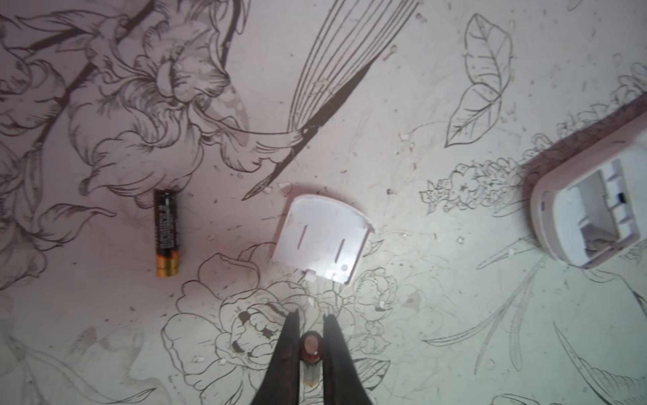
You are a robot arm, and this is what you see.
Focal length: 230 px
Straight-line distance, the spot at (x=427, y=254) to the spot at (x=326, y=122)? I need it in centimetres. Approx. 9.6 cm.
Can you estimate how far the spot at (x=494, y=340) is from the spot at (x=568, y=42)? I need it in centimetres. Approx. 17.5 cm.
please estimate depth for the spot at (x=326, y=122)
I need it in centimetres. Approx. 12.3 cm.
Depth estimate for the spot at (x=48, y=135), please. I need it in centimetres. Approx. 11.2 cm.
